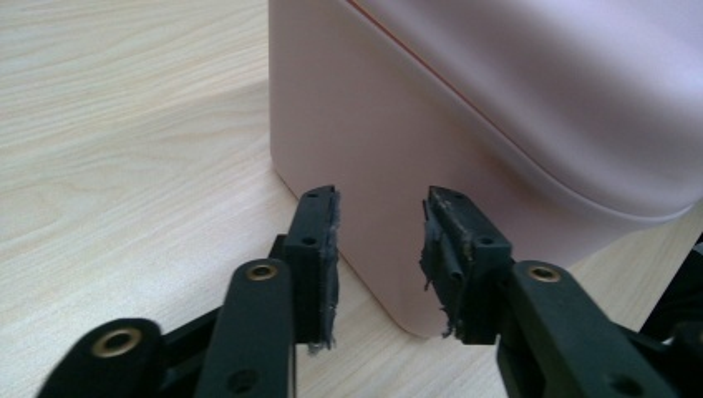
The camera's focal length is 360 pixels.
From where this photo was taken, how far away is the surface at column 22, row 355?

14.7 centimeters.

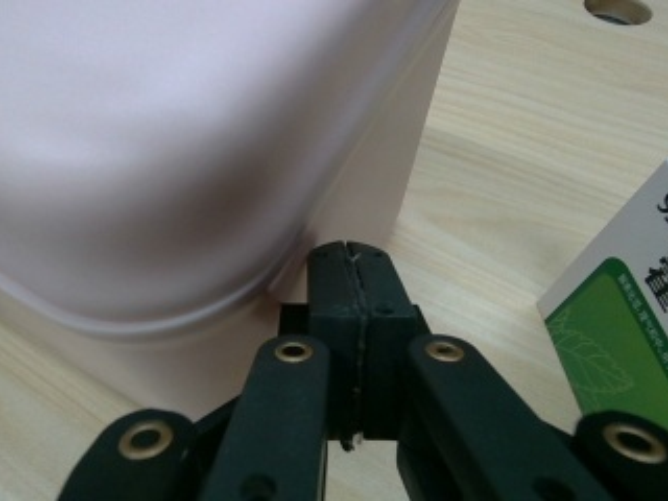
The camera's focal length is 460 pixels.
From where this photo was taken, how far away is the surface at column 666, row 251?

14.1 centimeters.

